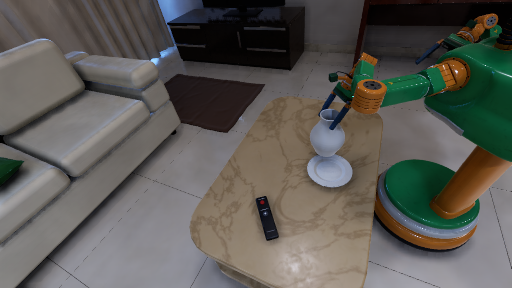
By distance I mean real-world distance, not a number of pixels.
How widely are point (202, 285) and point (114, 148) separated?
917mm

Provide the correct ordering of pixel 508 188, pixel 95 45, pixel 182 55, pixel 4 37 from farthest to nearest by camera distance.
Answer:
1. pixel 182 55
2. pixel 95 45
3. pixel 4 37
4. pixel 508 188

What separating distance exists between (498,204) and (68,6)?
3318 millimetres

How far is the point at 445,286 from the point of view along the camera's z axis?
900mm

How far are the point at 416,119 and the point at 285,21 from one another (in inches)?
53.67

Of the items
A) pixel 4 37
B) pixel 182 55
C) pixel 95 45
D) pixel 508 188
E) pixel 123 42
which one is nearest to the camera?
pixel 508 188

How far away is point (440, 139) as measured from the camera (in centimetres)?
143.9

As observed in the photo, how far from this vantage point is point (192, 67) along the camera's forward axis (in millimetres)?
2709

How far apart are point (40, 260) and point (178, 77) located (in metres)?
1.969

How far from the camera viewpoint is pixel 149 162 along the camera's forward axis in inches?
63.97

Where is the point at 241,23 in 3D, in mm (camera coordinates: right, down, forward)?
(-140, -1167, 2176)

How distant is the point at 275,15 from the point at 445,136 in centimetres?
177.5

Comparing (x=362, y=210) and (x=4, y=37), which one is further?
(x=4, y=37)

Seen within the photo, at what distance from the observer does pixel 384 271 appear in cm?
96.2

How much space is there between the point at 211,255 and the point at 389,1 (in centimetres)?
199.2

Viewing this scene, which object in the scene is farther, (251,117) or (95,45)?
(95,45)

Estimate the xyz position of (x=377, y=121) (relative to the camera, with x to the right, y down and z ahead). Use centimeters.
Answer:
(61.1, -11.3, 113.1)

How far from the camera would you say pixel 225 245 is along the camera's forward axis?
2.564 ft

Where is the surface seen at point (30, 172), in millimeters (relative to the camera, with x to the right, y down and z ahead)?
(-1059, 134, 1056)

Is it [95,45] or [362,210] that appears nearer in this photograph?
[362,210]

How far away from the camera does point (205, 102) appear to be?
2.099 meters

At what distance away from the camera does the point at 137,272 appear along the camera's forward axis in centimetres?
108.8

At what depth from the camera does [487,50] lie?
1.964 feet
